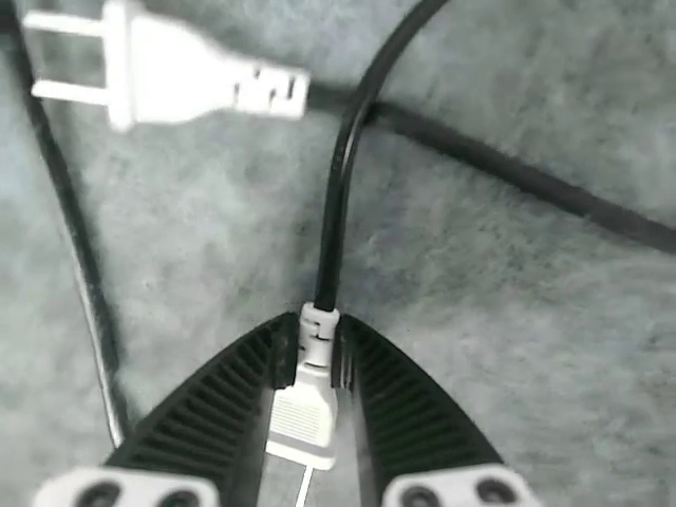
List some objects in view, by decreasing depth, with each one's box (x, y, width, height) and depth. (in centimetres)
- black power cord: [0, 2, 133, 445]; 12.7 cm
- black power cord: [308, 81, 368, 174]; 10.6 cm
- black power cord: [314, 0, 134, 312]; 10.4 cm

